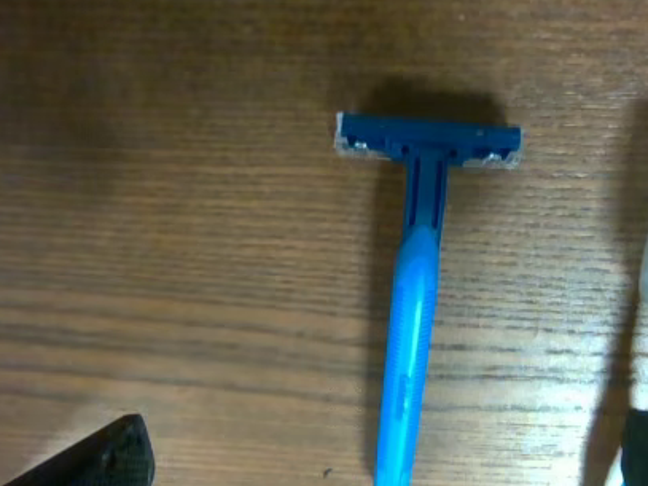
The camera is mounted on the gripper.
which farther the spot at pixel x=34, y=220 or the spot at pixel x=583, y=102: spot at pixel x=34, y=220
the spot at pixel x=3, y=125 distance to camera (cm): 14.0
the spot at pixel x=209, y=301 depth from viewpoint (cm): 14.8
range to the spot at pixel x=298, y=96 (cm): 12.7
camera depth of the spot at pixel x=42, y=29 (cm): 13.1
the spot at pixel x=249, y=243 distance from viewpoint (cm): 14.1
